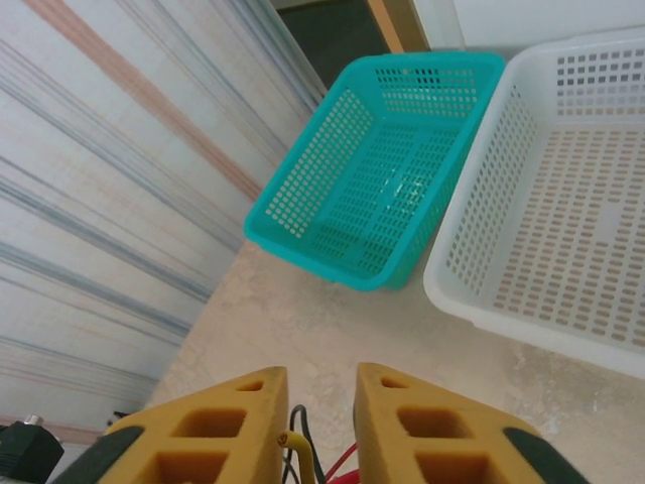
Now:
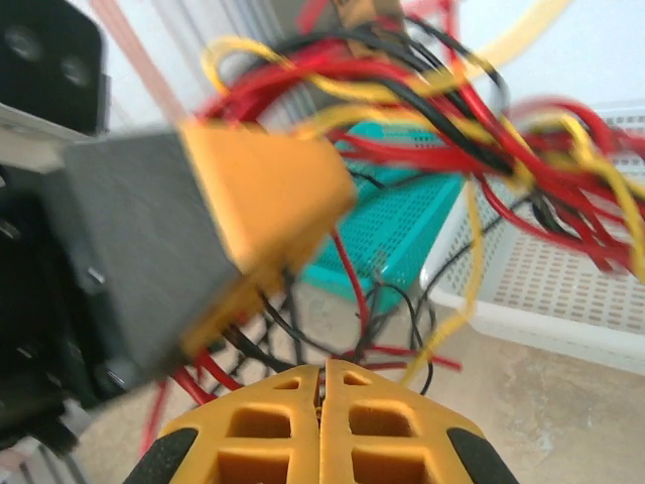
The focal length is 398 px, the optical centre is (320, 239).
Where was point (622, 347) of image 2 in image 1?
[627, 369]
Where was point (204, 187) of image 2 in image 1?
out of view
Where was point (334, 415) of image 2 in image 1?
on the gripper
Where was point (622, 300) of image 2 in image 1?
[638, 275]
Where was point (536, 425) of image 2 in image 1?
[543, 408]
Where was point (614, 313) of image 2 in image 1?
[628, 289]
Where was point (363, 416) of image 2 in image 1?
on the gripper
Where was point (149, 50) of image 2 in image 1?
[97, 29]
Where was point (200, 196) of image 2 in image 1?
out of view
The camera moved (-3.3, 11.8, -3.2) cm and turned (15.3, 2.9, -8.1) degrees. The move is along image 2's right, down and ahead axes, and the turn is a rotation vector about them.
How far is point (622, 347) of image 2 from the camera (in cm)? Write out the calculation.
In image 1: (627, 369)
Lens distortion: small
Without the rotation = (627, 369) rotated by (-15.3, -2.9, 8.1) degrees = (608, 541)
Disparity in y = 541 - 347 = 194 px
Pixels from centre = 541 - 239 = 302 px
Depth = (focal length × move down - pixels from centre × move ahead) / disparity = (398 × 11.8 - 302 × (-3.2)) / 194 = (4696.4 - (-966.4)) / 194 = 5662.8 / 194 = 29.2 cm
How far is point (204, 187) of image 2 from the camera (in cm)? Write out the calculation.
In image 1: out of view, so can't triangulate
Depth by eye ≈ 8.7 cm
